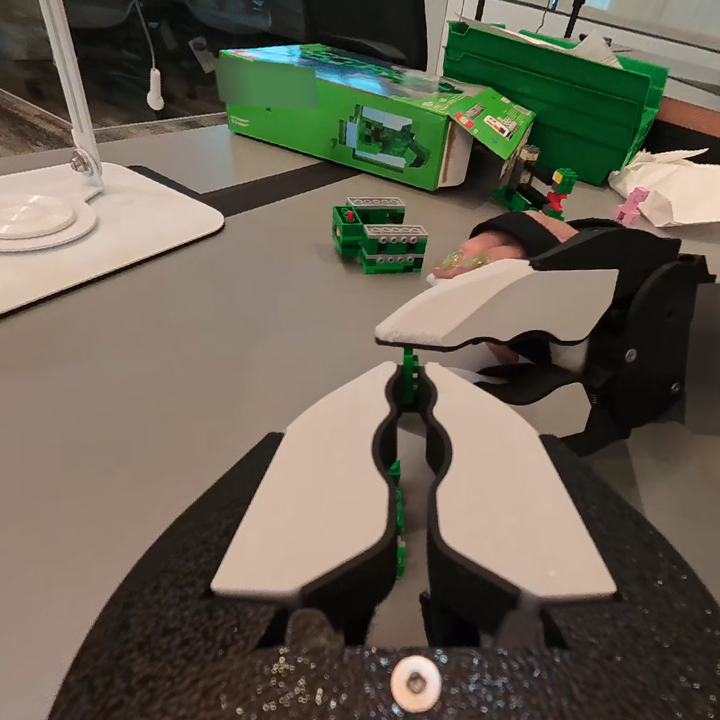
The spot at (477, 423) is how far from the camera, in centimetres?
9.5cm

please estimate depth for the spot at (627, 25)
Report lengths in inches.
125.9in

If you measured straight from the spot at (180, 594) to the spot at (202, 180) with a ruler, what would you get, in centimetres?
43.9cm

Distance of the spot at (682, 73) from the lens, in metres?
2.974m

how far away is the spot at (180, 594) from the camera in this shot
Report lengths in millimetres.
64mm

